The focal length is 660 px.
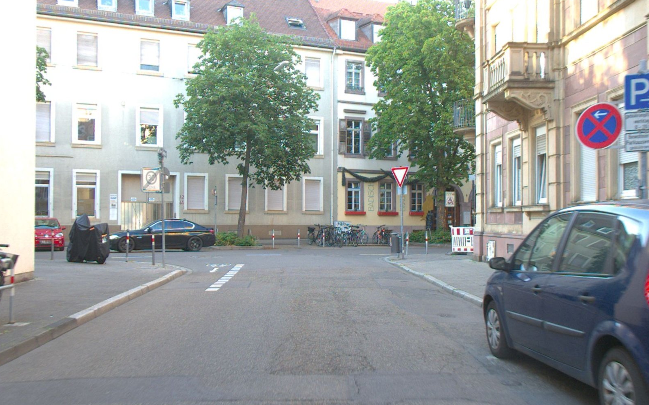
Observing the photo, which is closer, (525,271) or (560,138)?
(525,271)

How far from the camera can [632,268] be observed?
4673 mm

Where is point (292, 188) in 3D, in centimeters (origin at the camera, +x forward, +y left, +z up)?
(4162, 205, 87)

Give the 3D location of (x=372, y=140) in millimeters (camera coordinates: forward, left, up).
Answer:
(40324, -2919, 3604)

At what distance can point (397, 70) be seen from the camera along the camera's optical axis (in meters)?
37.2

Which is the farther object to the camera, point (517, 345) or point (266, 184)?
point (266, 184)

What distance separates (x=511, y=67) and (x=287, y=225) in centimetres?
2737

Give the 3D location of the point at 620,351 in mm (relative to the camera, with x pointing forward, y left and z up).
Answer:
(4719, -2120, -1021)

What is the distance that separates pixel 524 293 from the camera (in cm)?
637

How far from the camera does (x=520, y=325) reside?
6567 mm

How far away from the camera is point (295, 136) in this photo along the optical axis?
33563 millimetres

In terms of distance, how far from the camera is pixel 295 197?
137ft

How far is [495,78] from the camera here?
55.1 ft

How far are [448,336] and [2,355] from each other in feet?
17.3

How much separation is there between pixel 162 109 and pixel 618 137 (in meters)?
33.2

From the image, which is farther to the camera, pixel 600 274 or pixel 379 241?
pixel 379 241

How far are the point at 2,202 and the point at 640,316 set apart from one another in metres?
12.2

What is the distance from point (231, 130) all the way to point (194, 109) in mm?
5137

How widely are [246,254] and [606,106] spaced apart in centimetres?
2031

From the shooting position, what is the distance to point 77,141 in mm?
36526

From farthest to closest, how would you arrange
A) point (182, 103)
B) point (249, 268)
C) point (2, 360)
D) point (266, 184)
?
point (266, 184) > point (182, 103) > point (249, 268) > point (2, 360)

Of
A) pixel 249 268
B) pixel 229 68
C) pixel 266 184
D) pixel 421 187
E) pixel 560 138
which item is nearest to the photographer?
pixel 560 138

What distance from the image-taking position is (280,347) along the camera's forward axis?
24.8 ft
